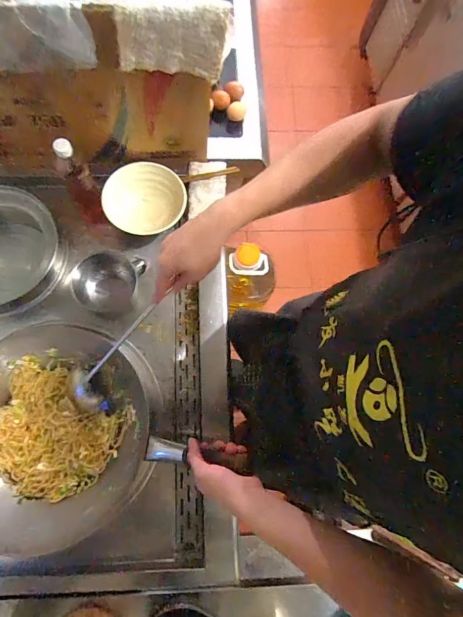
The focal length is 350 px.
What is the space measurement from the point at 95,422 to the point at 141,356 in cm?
18.8

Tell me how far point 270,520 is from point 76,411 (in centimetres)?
45.4

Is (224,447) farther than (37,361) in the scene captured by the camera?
No

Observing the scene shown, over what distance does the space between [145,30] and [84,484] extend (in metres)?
0.824

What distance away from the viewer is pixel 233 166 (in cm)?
94.7

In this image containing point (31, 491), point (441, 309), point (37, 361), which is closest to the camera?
point (441, 309)

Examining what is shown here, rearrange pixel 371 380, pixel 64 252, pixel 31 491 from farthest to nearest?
pixel 64 252 → pixel 31 491 → pixel 371 380

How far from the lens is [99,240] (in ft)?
3.059

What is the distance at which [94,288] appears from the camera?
832mm

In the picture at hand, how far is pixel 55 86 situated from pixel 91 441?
0.736m

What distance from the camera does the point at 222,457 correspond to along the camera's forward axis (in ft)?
1.765

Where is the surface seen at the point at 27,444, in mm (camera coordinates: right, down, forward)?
(-434, 290, 685)

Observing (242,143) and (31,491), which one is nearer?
(31,491)

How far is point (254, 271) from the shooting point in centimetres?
123.7

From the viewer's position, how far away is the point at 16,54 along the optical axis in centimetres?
61.4

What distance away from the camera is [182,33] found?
58.5 centimetres

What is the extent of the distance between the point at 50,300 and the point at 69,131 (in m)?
0.412

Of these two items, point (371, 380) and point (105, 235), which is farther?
point (105, 235)

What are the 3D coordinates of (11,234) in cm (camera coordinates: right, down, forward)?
(-59.0, -19.6, 88.8)

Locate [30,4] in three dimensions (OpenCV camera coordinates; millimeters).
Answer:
(-323, -482, 547)

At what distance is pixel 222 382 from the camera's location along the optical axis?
0.812 m

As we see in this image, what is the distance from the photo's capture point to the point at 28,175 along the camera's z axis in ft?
3.010

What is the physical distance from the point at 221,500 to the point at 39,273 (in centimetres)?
70.5
